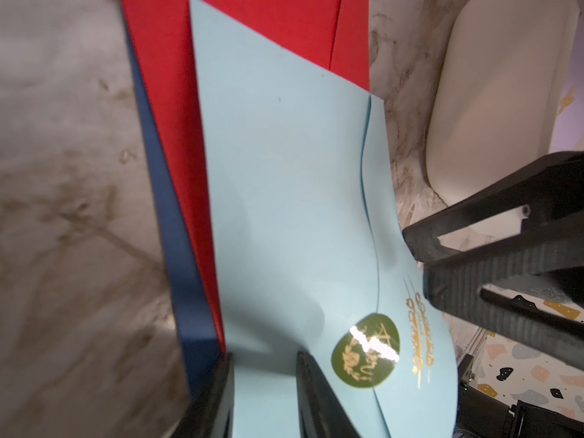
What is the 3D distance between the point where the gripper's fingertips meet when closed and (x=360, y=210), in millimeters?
75

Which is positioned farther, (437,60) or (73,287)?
(437,60)

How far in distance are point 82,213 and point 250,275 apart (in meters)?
0.05

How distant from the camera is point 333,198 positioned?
10.7 centimetres

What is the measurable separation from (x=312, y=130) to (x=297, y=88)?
0.050 ft

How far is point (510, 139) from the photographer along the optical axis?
0.538 ft

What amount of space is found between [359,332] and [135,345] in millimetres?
78

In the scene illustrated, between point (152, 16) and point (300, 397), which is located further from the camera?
point (300, 397)

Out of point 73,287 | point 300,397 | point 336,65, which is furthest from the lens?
point 336,65

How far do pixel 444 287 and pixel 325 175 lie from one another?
0.06m

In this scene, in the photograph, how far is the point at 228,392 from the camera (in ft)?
0.26

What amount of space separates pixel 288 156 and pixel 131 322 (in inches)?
2.80

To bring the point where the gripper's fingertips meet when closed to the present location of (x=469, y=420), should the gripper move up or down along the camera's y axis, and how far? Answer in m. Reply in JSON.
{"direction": "down", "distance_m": 0.222}

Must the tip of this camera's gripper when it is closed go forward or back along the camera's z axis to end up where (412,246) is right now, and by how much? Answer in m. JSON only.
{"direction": "forward", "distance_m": 0.036}

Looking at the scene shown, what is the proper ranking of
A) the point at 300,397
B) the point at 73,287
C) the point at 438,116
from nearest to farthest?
the point at 73,287, the point at 300,397, the point at 438,116

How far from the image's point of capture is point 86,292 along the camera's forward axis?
2.28 inches

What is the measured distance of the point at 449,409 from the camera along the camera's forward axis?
0.12 metres

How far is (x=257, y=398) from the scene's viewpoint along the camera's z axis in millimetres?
89

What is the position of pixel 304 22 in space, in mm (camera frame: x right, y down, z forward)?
(4, -66, 92)

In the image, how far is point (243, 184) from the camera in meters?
0.08

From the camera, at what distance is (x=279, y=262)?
0.298 feet

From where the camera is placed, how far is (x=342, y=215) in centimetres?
10.9

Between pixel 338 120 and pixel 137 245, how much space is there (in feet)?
0.30

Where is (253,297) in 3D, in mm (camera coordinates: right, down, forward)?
(-14, 27, 87)

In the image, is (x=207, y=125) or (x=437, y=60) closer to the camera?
(x=207, y=125)

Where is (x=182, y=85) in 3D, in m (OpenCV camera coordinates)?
(-0.030, -0.034, 0.065)

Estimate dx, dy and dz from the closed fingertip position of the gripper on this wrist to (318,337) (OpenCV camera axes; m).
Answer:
(0.020, -0.011, 0.001)
